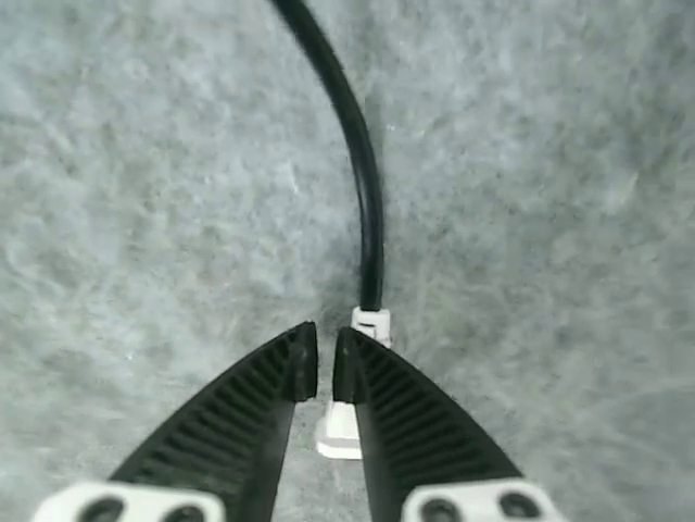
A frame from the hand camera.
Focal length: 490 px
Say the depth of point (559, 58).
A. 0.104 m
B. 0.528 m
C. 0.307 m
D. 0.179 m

A

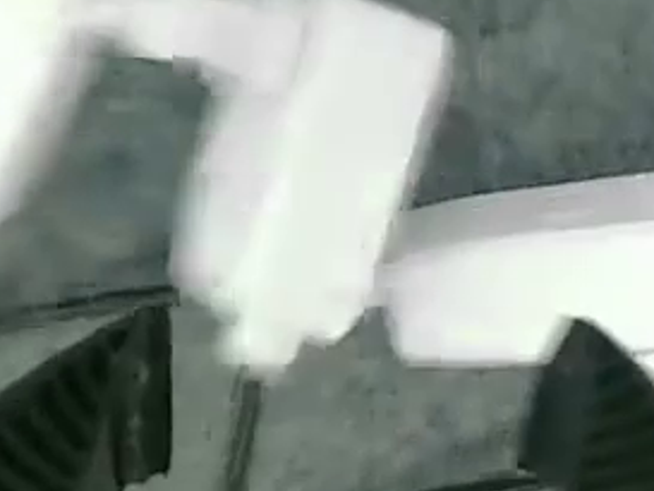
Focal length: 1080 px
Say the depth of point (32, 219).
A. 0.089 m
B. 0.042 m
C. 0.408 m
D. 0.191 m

D

